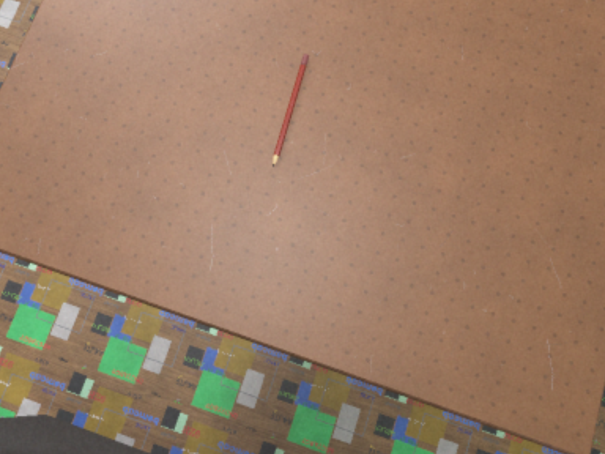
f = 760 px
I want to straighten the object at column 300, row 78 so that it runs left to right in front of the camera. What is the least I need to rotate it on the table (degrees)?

about 75 degrees

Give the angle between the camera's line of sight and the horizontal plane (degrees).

about 76 degrees

